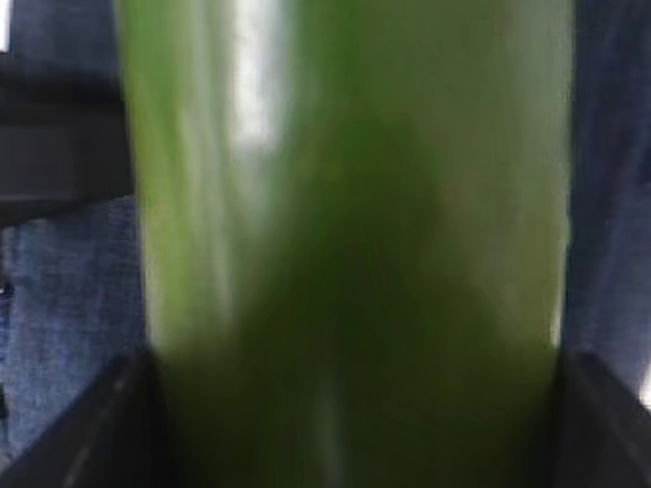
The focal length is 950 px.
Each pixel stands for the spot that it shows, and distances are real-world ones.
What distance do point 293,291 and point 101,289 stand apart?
13.7 centimetres

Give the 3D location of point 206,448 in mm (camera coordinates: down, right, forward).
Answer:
(21, -12, 101)

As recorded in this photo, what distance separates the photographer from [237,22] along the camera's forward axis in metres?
0.084

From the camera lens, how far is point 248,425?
9.5 centimetres

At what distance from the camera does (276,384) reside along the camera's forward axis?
92mm

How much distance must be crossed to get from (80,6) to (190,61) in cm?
11.2

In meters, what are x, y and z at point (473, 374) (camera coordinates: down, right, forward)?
(0.013, 0.015, 0.093)

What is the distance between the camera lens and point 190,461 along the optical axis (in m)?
0.104

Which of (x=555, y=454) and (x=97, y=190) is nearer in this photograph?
(x=555, y=454)

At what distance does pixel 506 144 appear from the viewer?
3.46 inches

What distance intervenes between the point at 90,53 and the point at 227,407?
0.119 metres

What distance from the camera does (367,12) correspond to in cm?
8.1

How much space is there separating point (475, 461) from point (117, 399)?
0.039m

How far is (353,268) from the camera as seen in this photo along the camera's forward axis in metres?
0.087

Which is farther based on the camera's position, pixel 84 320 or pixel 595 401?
pixel 84 320

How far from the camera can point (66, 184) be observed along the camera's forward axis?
203 millimetres

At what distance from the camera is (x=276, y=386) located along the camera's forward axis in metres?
0.093

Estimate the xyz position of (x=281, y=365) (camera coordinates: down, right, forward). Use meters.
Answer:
(0.012, -0.004, 0.091)

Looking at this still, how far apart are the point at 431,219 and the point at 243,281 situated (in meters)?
0.019

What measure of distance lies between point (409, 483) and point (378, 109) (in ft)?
0.124

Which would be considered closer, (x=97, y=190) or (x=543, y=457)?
(x=543, y=457)
